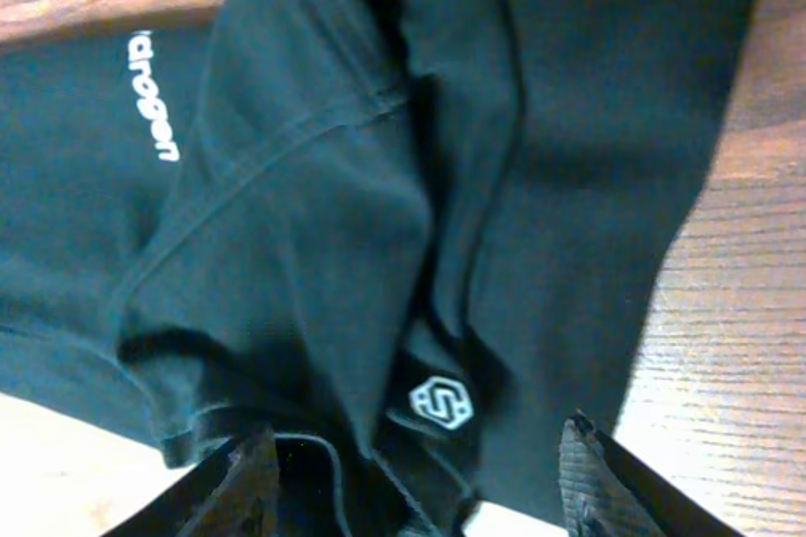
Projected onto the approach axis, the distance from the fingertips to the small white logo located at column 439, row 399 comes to 86 mm.
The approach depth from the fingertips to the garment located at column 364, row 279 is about 97 mm.
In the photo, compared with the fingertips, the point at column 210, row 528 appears lower.
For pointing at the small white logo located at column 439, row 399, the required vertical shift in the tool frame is down.
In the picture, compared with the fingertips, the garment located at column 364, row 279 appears higher.
